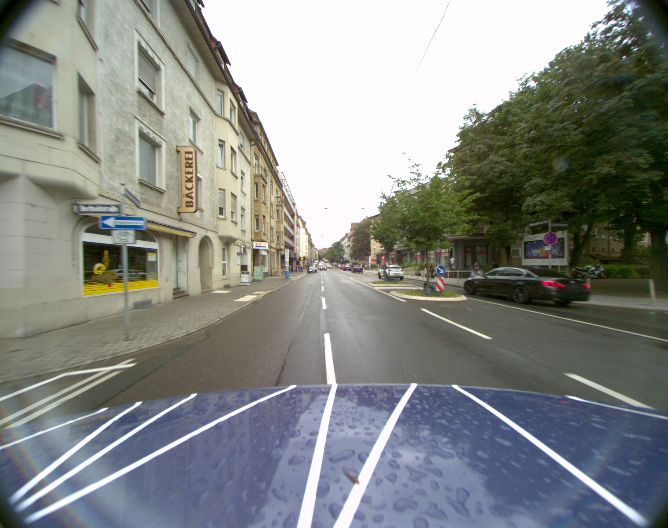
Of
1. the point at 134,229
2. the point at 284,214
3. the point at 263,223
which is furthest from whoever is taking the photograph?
the point at 284,214

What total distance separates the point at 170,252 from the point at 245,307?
414cm

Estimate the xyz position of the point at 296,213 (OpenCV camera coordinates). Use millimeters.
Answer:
(-9488, -12759, 56899)

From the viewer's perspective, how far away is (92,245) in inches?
267

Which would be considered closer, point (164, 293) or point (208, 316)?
point (208, 316)

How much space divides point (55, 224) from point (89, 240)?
0.91m

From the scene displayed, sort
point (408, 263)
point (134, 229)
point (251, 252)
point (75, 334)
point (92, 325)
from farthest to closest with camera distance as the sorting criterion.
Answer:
point (408, 263)
point (251, 252)
point (92, 325)
point (75, 334)
point (134, 229)

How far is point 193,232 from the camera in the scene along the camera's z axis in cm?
1195

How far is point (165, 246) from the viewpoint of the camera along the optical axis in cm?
984

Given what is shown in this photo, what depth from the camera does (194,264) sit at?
12.1 m

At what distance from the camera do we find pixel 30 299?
5289 millimetres

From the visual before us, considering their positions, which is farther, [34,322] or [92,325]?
[92,325]

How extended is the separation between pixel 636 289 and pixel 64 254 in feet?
79.4

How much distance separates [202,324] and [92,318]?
2.91 meters

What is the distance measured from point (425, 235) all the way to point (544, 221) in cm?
686

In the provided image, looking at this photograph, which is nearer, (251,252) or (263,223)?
(251,252)

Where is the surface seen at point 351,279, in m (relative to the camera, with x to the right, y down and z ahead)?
(1.79, 1.39, 25.45)

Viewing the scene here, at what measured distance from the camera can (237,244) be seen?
59.0 ft

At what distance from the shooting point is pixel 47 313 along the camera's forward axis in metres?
5.57

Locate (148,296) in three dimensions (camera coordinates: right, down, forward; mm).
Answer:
(-7060, 1118, 8876)

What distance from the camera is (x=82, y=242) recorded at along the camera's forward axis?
6.49 m

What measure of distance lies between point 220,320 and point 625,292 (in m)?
19.1

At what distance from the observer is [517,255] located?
31.1 meters
